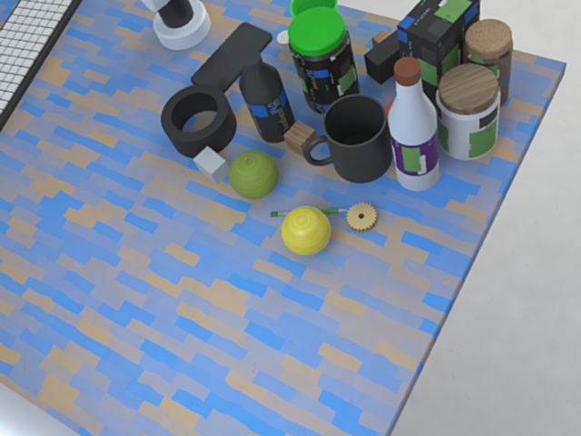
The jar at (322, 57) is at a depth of 0.947 m.
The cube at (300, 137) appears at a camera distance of 1.013 m.
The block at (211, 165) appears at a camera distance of 1.026 m.
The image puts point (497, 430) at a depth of 1.565 m.
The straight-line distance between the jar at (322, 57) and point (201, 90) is 0.229 m.
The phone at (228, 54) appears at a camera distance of 1.160 m.
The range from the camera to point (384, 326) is 0.884 m.
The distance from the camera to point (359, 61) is 1.102 m.
